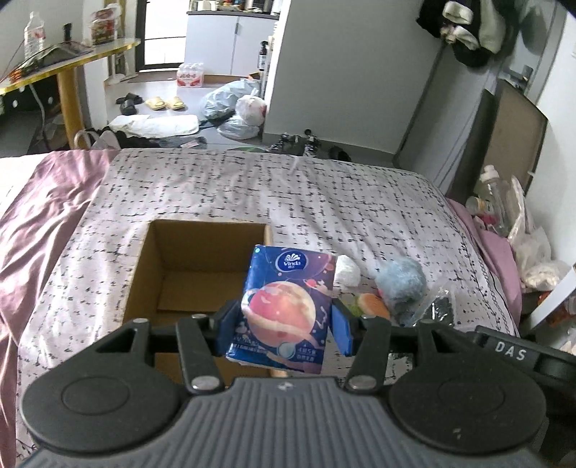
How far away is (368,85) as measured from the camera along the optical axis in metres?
1.243

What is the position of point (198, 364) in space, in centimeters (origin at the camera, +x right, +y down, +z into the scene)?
(-2.4, 3.5, 6.8)

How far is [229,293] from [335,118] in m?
1.359

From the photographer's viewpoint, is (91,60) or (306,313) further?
(91,60)

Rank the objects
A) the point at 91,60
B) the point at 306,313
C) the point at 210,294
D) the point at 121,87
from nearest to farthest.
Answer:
the point at 306,313 < the point at 210,294 < the point at 91,60 < the point at 121,87

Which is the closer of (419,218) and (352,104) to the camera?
(419,218)

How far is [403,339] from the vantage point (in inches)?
3.46

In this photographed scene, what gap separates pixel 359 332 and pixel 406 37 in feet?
5.127

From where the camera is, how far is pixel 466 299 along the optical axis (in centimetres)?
40.5

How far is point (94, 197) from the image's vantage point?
0.424m

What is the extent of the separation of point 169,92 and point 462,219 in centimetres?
221.9

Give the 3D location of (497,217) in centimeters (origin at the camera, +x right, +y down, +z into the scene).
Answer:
(61.8, -7.0, 59.8)

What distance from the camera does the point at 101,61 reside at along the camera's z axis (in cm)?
105.5

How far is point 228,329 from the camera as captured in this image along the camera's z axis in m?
0.113

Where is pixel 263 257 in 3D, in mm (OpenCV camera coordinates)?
(-11, 9, 145)

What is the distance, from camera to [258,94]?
138.0cm

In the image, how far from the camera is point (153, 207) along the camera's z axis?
1.422 ft

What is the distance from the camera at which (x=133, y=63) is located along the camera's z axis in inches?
81.38

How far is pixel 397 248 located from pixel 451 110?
43.49 inches

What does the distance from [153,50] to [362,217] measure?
2969 millimetres

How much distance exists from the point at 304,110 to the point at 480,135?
991 millimetres

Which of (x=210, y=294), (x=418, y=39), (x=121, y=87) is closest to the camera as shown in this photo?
(x=210, y=294)

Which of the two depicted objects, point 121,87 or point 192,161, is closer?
point 192,161
